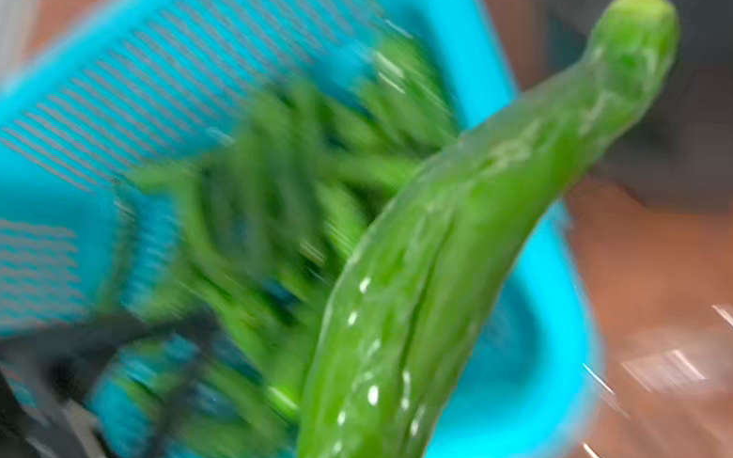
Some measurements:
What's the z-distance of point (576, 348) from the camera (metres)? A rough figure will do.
From the lens, point (576, 348) is about 0.20 metres away.
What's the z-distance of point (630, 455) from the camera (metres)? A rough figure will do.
From the lens, point (630, 455) is about 0.27 metres away.
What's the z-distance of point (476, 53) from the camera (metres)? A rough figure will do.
From the lens, point (476, 53) is about 0.23 metres away.
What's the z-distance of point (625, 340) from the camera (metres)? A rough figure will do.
From the lens, point (625, 340) is about 0.28 metres away.
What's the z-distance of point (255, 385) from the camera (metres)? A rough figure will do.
From the lens, point (255, 385) is about 0.33 metres away.
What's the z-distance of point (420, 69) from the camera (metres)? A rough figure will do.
From the lens, point (420, 69) is about 0.34 metres away.
